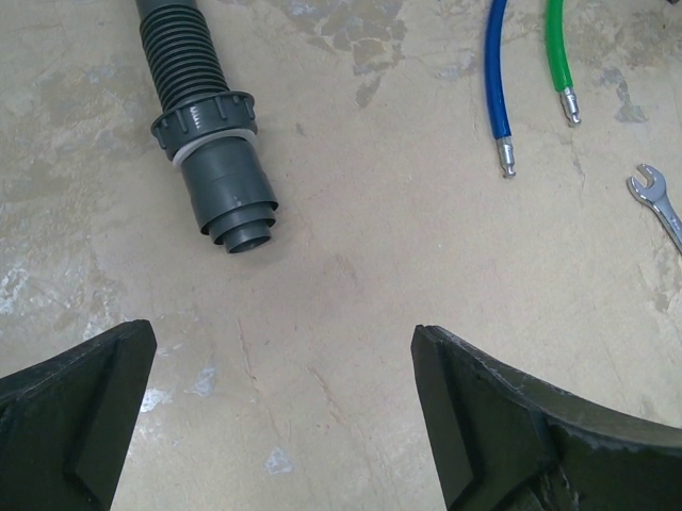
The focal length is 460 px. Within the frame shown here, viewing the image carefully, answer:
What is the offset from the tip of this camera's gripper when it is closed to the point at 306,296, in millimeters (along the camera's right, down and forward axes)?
(-5, 3, 173)

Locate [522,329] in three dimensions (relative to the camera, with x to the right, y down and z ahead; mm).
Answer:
(135, 56, 355)

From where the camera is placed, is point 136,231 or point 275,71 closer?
point 136,231

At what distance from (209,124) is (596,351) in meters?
0.328

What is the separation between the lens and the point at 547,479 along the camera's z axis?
7.2cm

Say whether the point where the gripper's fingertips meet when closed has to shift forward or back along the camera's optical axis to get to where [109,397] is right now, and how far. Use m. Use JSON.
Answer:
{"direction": "back", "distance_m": 0.036}

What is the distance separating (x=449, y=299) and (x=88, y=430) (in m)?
0.281

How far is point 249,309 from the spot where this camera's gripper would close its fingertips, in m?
0.167

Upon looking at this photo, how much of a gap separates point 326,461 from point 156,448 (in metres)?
0.109

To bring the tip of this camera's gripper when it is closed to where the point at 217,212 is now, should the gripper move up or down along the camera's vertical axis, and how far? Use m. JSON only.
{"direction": "up", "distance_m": 0.051}

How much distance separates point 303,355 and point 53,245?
7.09 inches

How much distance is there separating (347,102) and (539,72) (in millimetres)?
181

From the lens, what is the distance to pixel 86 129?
1.010 feet

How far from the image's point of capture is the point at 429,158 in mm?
369

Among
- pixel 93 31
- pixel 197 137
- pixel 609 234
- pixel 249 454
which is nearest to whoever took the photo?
pixel 197 137

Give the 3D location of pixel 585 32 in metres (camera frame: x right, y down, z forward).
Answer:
(0.224, -0.206, 0.440)

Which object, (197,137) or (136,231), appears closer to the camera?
(197,137)

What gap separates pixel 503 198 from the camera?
0.377m

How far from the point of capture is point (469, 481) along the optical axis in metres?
0.103

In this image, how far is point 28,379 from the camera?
8.9cm

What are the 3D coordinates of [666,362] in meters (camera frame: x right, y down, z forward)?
(0.255, 0.084, 0.380)

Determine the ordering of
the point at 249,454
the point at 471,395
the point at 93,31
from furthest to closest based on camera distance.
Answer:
the point at 93,31 > the point at 249,454 > the point at 471,395

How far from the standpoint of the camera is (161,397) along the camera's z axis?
0.282 meters

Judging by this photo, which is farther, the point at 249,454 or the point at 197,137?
the point at 249,454

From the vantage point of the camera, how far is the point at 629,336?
377 mm

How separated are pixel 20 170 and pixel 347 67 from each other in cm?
25.2

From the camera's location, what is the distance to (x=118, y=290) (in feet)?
0.951
